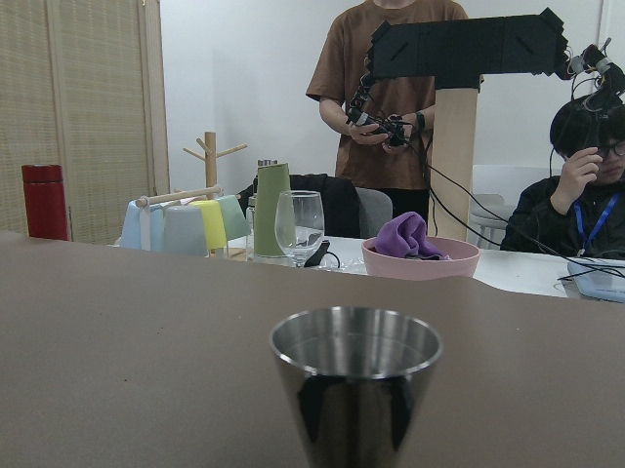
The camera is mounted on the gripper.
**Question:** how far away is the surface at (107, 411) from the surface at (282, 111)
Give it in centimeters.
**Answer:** 246.4 centimeters.

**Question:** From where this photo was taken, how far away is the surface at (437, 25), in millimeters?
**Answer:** 1059 millimeters.

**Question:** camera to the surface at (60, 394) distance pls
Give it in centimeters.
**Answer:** 30.6 centimeters.

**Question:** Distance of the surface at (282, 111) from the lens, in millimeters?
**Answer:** 2607 millimeters.

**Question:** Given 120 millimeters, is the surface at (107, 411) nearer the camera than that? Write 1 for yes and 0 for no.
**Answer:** 0

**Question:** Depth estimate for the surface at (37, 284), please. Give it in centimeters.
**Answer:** 53.8 centimeters.

